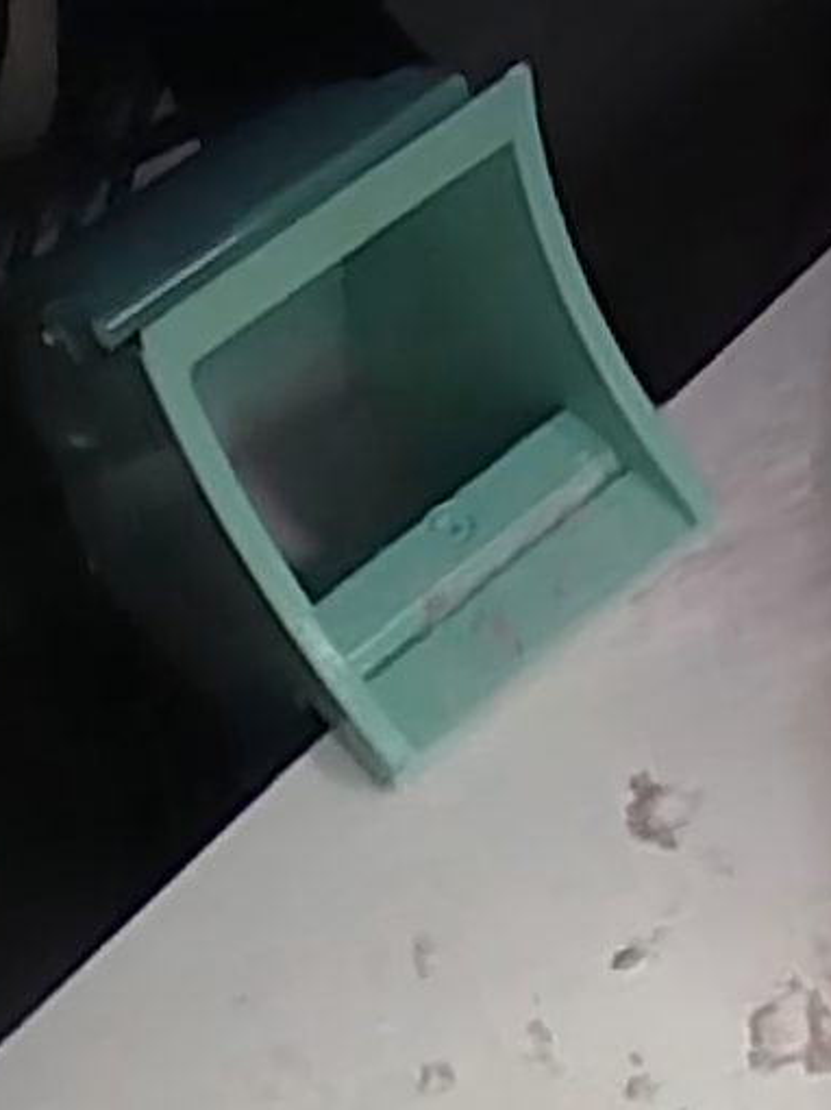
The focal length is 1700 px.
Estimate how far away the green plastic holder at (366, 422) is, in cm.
27.1
